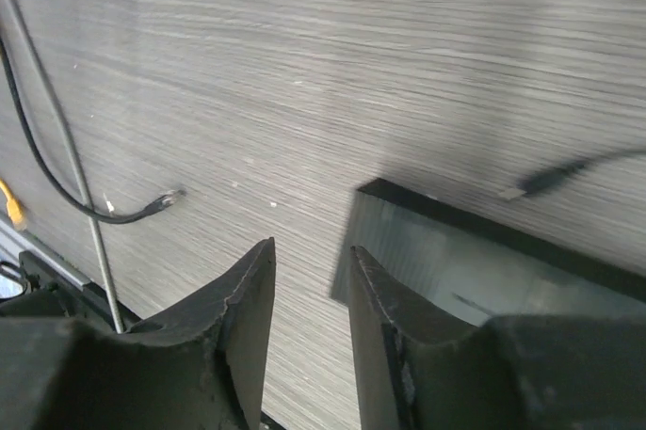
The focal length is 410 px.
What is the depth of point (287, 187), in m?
0.255
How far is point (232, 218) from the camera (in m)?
0.289
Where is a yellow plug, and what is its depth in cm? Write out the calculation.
Pixel: (14, 208)
Edge pixels: (9, 198), (22, 229)
Apparent span = sqrt((22 - 9)^2 + (229 - 198)^2) = 34 px
Real span ≈ 4.0 cm
Depth = focal length * real span / apparent span = 410 * 4.0 / 34 = 48.2 cm
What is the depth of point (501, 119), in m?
0.180
